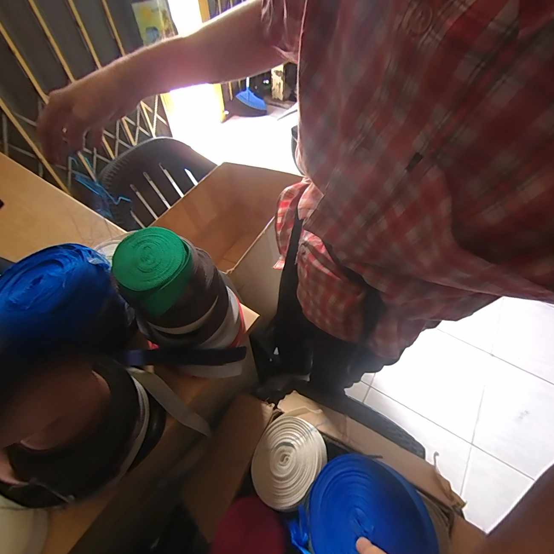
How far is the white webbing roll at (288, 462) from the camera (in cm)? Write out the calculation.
Endpoints: (311, 423), (261, 501)
Real size ~ 17.4 cm
Size in pixels = sqrt((311 - 261)**2 + (501 - 423)**2) = 93 px
Focal length ~ 300 px
Distance = focal length * real size / size in pixels = 300 * 17.4 / 93 = 56.1 cm
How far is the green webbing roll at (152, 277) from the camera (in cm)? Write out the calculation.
Endpoints: (153, 226), (153, 317)
Real size ~ 11.5 cm
Size in pixels = 317 - 226 = 91 px
Distance = focal length * real size / size in pixels = 300 * 11.5 / 91 = 37.9 cm
